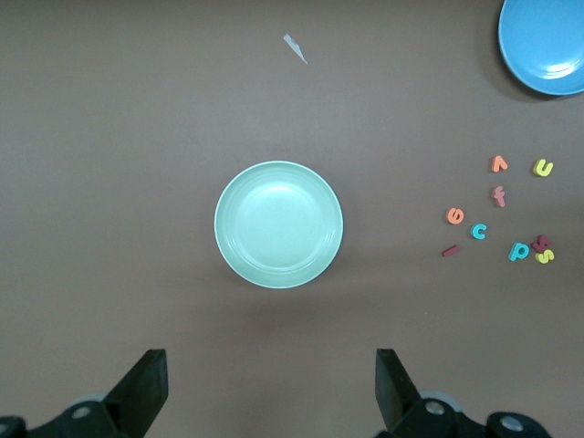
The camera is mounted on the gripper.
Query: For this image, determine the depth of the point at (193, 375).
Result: Approx. 59.5 centimeters
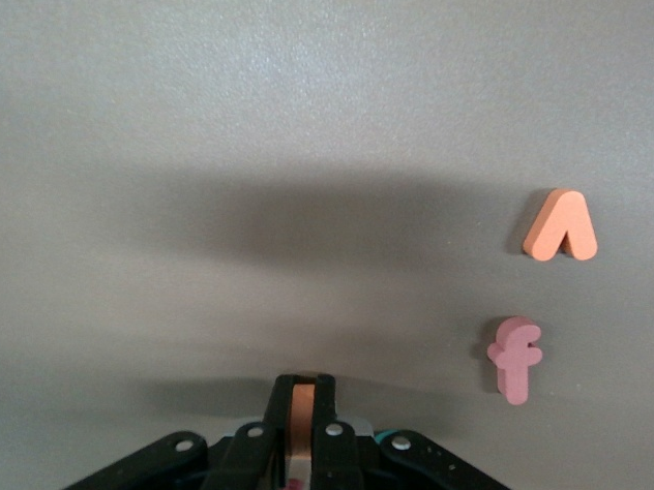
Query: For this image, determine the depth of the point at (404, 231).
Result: Approx. 14.0 centimeters
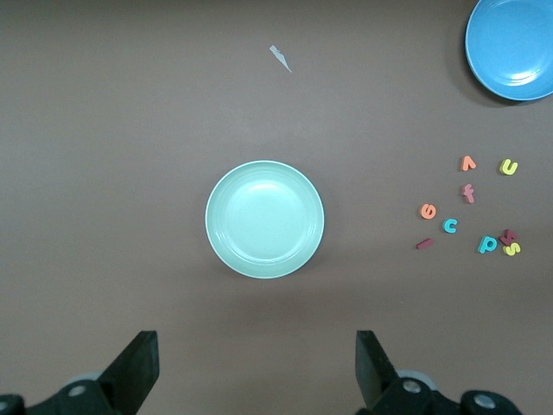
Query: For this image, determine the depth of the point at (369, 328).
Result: Approx. 60.0 centimeters
